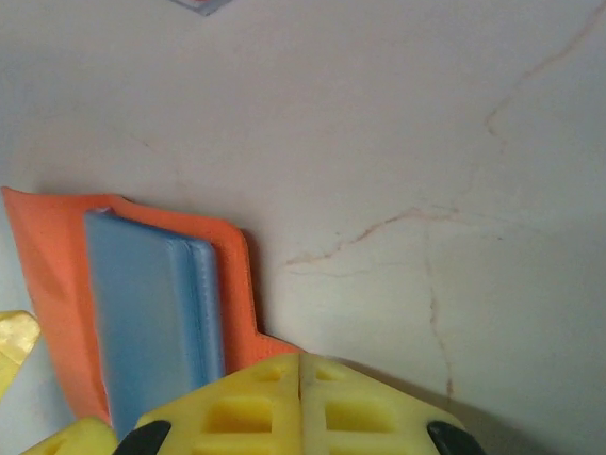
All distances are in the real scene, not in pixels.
Quick check: how far is the spot at pixel column 235, row 417 from the spot at pixel column 285, row 201?

5cm

How far off is the spot at pixel column 235, row 417 from whoever took this picture?

7cm

What's the distance to the spot at pixel column 285, row 201 from the camera position?

10cm

please estimate depth for the spot at pixel column 179, row 116

12cm

How much extra depth does the spot at pixel column 89, row 97 have over the spot at pixel column 193, row 163?

3cm

Depth estimate for the spot at pixel column 341, row 286, please.

9cm

What is the depth value of the spot at pixel column 435, row 310?

8cm

What is the distance between the spot at pixel column 193, row 163 and the spot at pixel column 341, row 286, measured point to point?

5cm

